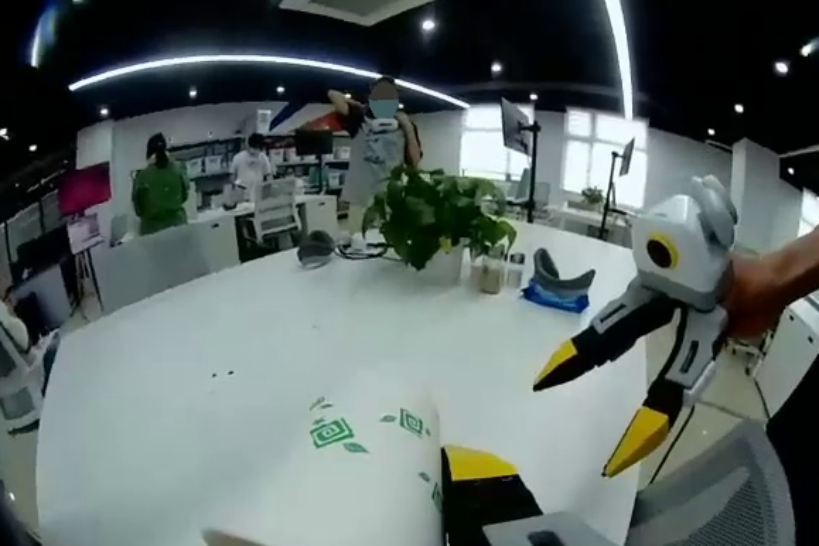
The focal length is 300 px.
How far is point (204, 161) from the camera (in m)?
3.004
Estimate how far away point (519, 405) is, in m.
0.415
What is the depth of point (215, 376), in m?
0.405
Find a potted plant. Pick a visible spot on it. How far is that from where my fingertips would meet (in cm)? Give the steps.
Where the fingertips would meet: pixel (424, 420), depth ≈ 12.4 cm
Potted plant: pixel (427, 212), depth ≈ 68.1 cm
Ahead = object depth - fingertip depth = 68.1 - 12.4 = 55.7 cm
Right of the fingertips ≈ -0.3 cm
Down from the fingertips ≈ -26.9 cm
Straight-line distance = sqrt(ahead^2 + right^2 + down^2) = sqrt(55.7^2 + (-0.3)^2 + (-26.9)^2) = 61.9 cm
